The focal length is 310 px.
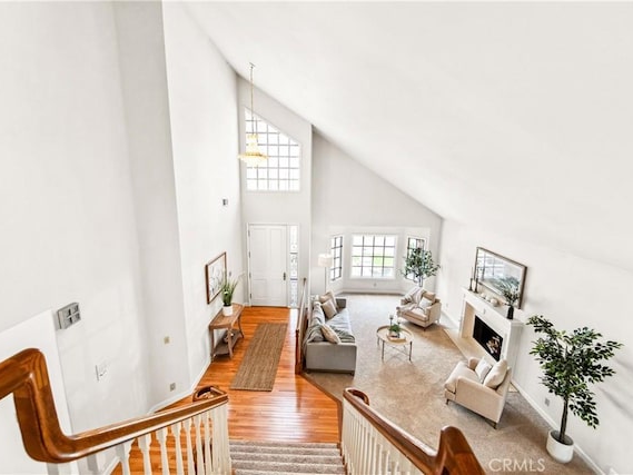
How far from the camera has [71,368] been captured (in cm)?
285

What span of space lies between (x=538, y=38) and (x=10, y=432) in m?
3.88

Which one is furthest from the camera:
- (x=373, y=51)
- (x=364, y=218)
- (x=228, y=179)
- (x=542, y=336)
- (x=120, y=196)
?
(x=364, y=218)

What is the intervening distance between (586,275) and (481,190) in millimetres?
1837

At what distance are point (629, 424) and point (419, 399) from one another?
93.6 inches

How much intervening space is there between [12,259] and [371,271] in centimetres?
829

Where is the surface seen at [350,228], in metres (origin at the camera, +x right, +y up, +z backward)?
(0.97, 0.26, -8.94)

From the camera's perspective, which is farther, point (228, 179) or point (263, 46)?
point (228, 179)

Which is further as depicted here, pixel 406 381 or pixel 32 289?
pixel 406 381

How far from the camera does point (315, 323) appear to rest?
6.04 m

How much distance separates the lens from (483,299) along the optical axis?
622 centimetres

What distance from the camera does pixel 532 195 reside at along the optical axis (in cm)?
287

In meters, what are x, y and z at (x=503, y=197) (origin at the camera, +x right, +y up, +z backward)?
(2.04, 0.44, -3.48)

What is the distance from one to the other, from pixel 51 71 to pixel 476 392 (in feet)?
20.1

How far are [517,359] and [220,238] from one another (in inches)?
222

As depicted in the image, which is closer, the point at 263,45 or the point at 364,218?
the point at 263,45

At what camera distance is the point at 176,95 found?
4002 mm

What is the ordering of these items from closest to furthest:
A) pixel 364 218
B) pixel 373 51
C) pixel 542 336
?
pixel 373 51, pixel 542 336, pixel 364 218

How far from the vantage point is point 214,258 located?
555 cm

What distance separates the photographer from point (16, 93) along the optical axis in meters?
2.24

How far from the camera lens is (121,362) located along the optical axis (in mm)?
3609

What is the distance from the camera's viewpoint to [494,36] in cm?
140

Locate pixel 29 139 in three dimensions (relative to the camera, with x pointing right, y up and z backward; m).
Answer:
(-2.24, 0.76, -2.36)
